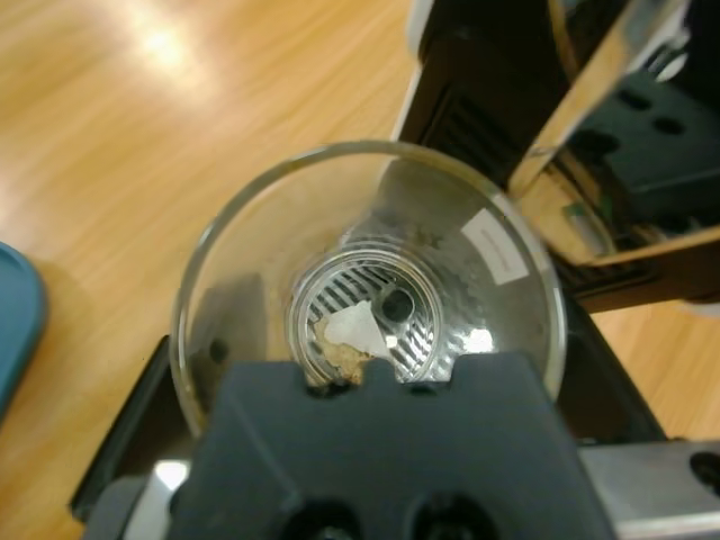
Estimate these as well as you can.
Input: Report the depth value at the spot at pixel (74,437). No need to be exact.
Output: 14 centimeters
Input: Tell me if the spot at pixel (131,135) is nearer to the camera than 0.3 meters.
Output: Yes
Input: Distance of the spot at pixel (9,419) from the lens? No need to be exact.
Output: 14 centimeters
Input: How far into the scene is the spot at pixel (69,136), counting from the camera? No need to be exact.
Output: 17 centimeters
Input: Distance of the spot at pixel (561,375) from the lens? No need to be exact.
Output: 8 centimeters
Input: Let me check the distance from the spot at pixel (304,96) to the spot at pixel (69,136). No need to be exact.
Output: 13 centimeters
